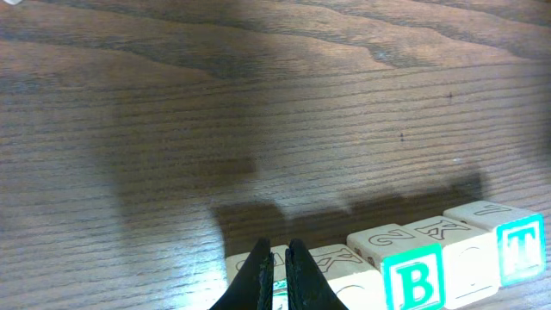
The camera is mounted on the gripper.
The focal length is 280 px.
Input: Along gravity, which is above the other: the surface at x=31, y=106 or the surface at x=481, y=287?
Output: The surface at x=481, y=287 is higher.
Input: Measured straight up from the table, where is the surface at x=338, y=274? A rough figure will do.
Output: Its height is 0.03 m.
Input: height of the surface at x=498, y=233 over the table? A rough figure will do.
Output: Its height is 0.03 m.
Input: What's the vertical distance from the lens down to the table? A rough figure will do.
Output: It's 0.13 m up.
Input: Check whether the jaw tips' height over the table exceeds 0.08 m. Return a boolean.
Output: false
